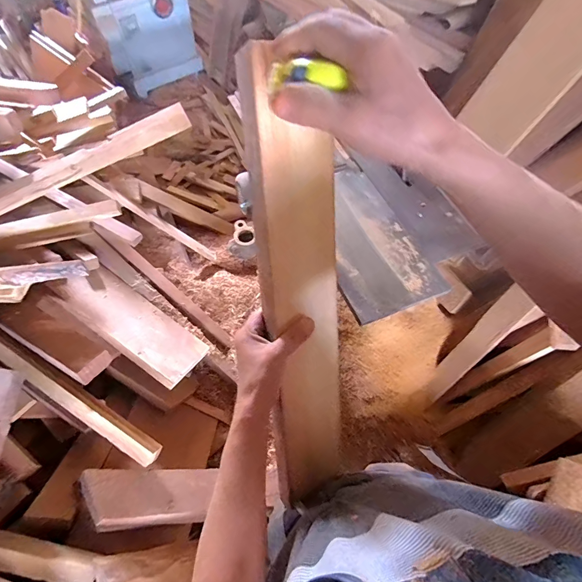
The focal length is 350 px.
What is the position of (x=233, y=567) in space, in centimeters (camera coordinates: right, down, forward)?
(-6.0, 29.1, 34.1)

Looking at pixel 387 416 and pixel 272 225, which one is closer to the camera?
pixel 272 225

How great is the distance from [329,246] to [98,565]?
2.708 ft

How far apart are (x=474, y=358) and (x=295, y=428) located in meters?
0.92

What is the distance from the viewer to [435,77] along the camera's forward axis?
1446 millimetres

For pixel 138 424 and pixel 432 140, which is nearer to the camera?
pixel 432 140

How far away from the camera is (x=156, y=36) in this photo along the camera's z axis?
2.23m

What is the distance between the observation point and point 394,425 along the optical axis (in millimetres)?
1284

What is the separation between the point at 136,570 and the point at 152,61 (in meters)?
2.71

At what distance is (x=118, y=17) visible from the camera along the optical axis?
2.07 metres

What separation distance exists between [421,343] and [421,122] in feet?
3.54

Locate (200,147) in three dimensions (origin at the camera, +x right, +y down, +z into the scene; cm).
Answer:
(-56.4, -87.4, 215.9)

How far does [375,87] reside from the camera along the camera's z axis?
25.6cm

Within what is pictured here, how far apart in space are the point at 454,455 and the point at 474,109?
1426mm

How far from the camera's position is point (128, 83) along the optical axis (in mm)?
2312

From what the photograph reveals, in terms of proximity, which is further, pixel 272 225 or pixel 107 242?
pixel 107 242

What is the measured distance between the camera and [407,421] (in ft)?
4.24

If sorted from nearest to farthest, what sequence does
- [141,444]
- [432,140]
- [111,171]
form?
[432,140] < [141,444] < [111,171]

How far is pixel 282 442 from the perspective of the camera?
0.49 meters

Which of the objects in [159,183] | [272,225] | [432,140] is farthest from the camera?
[159,183]

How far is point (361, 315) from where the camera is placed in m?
0.86

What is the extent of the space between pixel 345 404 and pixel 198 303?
2.240ft

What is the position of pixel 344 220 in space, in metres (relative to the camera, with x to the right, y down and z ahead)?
(0.143, -0.188, 0.972)
